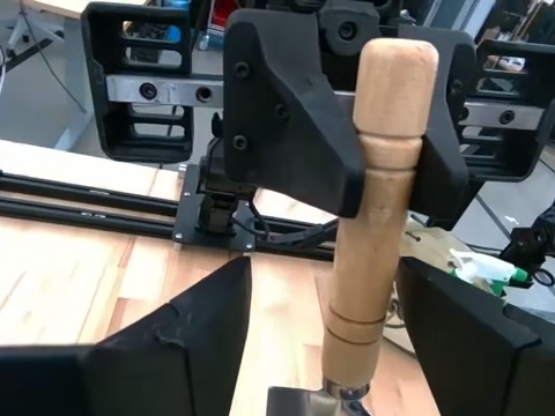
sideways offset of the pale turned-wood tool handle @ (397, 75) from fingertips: 1.1 centimetres right
